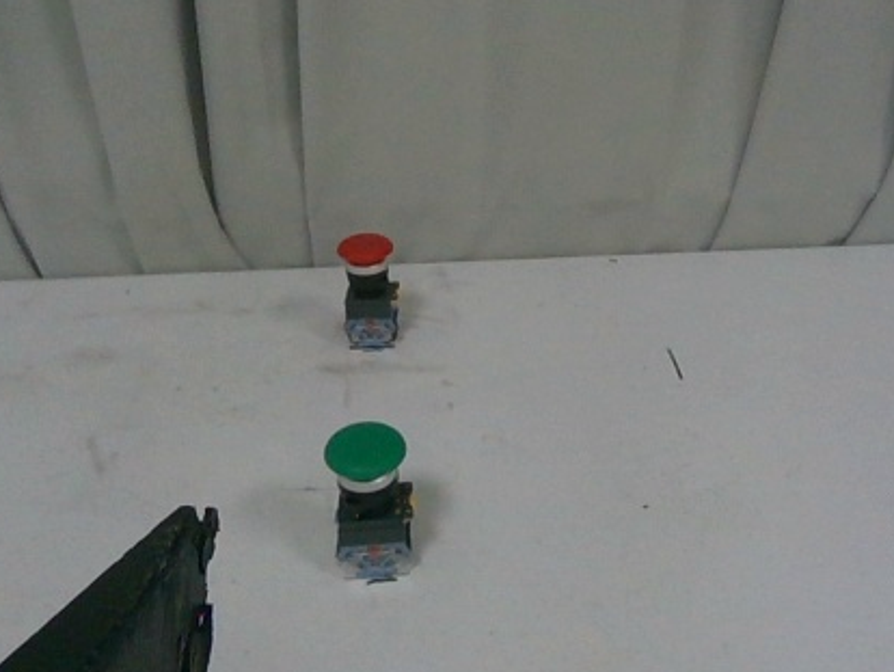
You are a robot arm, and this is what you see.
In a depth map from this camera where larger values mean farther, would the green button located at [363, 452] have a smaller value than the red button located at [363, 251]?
yes
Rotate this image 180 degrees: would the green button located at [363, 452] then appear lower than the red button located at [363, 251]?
no
